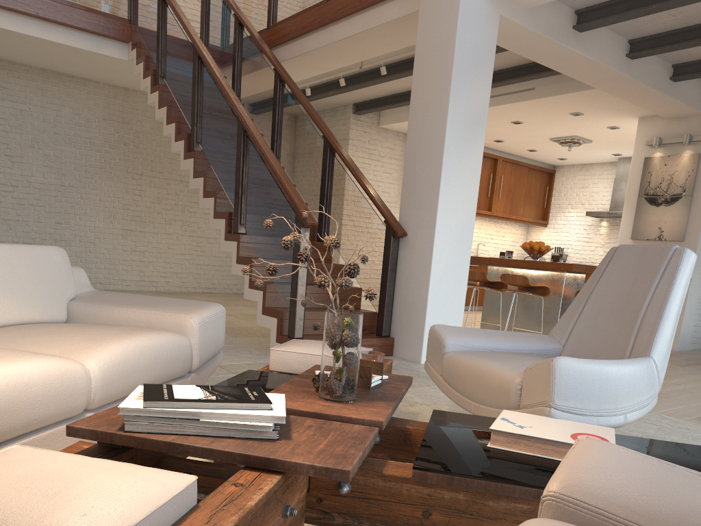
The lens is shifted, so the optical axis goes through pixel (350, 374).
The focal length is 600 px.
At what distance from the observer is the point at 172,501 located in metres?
1.04

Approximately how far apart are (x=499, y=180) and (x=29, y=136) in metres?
7.41

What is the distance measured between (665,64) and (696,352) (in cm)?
332

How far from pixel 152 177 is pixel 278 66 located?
139 inches

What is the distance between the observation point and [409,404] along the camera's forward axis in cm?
351

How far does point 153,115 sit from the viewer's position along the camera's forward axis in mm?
8767

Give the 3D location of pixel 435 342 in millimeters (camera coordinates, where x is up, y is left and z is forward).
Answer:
(157, -423, 2984)

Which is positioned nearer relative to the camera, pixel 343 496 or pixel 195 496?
pixel 195 496

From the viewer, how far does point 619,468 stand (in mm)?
1048

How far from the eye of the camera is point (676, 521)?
0.94 m

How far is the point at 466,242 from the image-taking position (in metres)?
4.92

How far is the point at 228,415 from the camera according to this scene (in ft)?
4.70

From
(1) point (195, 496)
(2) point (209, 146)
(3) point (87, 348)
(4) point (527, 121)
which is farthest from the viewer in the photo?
(4) point (527, 121)

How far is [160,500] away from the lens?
39.8 inches

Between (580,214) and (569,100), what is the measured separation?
14.7ft

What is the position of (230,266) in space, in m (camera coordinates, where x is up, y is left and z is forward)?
(1.80, 2.01, 10.00)

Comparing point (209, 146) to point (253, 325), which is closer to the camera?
point (209, 146)

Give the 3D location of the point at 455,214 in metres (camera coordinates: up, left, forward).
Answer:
(1.28, -0.84, 4.78)

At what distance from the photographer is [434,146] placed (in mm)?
4648

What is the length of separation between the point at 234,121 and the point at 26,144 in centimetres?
430

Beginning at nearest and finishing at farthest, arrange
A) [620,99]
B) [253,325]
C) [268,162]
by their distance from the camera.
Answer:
[268,162] < [253,325] < [620,99]

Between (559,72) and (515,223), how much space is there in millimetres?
5569

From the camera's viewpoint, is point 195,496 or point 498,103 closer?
point 195,496
